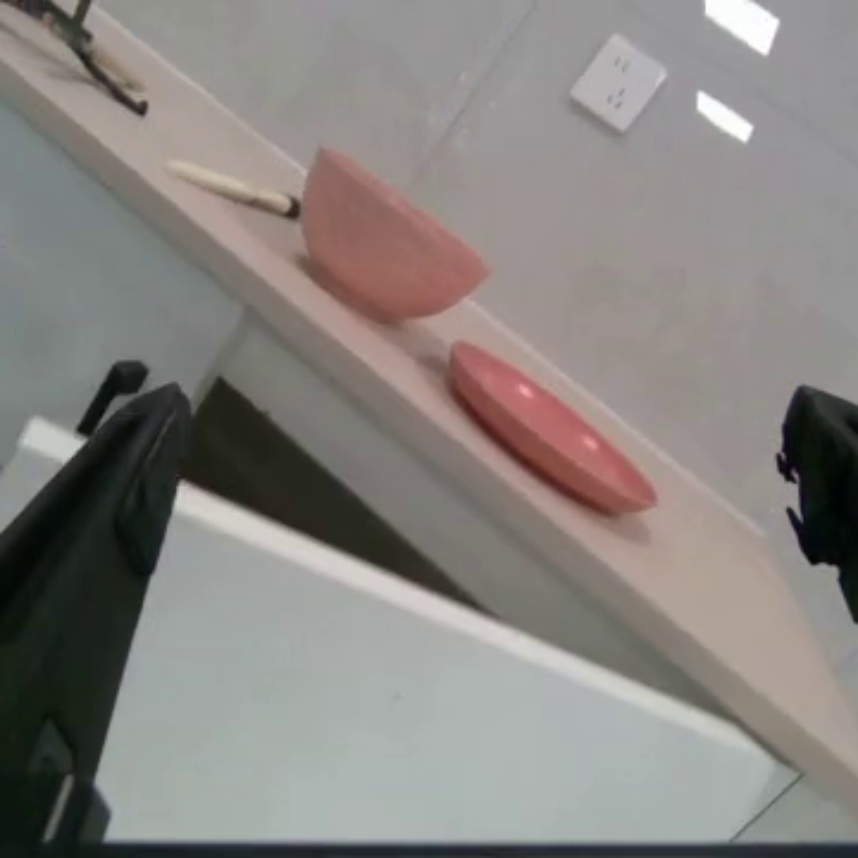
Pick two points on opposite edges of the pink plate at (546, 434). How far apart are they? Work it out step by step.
Physical size ≈ 14.8 cm
Opposite edges: (451, 357), (638, 509)
Size in pixels = sqrt((638 - 451)^2 + (509 - 357)^2) = 241 px
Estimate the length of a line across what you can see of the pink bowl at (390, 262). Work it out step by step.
Physical size ≈ 12.0 cm
Opposite edges: (304, 197), (449, 306)
Size in pixels = sqrt((449 - 304)^2 + (306 - 197)^2) = 181 px
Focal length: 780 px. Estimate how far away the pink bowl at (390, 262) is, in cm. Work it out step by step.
Distance from the camera = focal length * physical size / size in pixels = 780 * 12.0 / 181 = 51.7 cm
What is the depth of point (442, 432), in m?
0.40
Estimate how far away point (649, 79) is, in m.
0.90
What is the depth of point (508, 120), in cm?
97.8
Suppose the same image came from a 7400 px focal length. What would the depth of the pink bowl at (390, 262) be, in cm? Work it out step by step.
Distance from the camera = focal length * physical size / size in pixels = 7400 * 12.0 / 181 = 490.6 cm
